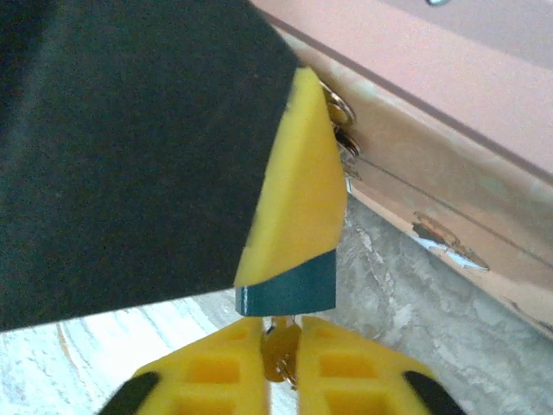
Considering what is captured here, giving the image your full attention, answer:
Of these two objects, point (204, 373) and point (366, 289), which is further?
point (366, 289)

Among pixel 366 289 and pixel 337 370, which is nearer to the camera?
pixel 337 370

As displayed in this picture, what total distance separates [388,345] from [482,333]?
0.034 meters

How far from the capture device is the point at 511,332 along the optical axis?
12.0 centimetres

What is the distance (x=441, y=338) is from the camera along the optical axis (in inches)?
4.91

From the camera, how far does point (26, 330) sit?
16.1cm

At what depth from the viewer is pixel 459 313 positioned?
0.411 feet

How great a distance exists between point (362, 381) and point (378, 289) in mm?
76

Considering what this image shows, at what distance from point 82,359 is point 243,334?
0.370ft

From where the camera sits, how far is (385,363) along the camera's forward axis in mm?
67

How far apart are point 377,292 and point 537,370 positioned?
5.8 cm

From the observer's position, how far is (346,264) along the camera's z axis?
0.451 feet

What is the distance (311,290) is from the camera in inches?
3.16

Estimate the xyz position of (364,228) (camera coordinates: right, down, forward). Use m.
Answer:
(0.035, 0.009, 0.139)

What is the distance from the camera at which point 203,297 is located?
14.6 cm

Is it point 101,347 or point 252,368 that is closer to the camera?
point 252,368

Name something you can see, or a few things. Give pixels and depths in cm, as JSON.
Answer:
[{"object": "small teal padlock", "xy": [288, 287], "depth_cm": 7.9}, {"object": "key", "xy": [281, 353], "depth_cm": 8.1}]

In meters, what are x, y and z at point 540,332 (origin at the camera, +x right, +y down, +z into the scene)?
(0.093, 0.044, 0.118)
